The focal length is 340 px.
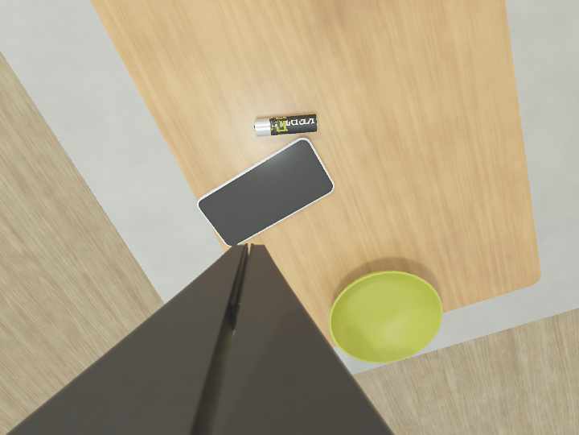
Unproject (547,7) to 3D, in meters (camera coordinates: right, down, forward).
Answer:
(0.251, -0.204, 0.336)

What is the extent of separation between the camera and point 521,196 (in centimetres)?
41.1

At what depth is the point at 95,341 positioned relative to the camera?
1.572m

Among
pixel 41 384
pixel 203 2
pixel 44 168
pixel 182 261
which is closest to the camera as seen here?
pixel 203 2

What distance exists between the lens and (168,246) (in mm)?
433

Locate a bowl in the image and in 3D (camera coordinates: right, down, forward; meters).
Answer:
(385,316), at (0.132, 0.136, 0.473)

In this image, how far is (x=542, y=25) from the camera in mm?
342

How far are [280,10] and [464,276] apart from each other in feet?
1.266

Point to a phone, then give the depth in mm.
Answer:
(267, 192), 398 mm

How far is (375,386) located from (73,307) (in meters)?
1.443

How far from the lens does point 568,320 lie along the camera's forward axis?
155.0 cm

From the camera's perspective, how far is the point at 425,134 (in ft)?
1.253

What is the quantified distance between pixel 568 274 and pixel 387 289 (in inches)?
9.45

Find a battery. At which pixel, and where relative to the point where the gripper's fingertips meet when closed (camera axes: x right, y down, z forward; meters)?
(285, 125), offset (0.009, -0.108, 0.246)

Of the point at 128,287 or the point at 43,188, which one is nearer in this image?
the point at 43,188

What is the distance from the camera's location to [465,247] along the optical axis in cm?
43.7

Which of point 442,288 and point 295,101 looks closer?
point 295,101

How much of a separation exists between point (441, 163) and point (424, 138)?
3.7 cm

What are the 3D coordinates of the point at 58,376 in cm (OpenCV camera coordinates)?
(-110.9, 76.2, 165.3)

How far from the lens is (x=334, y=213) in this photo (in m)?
0.418
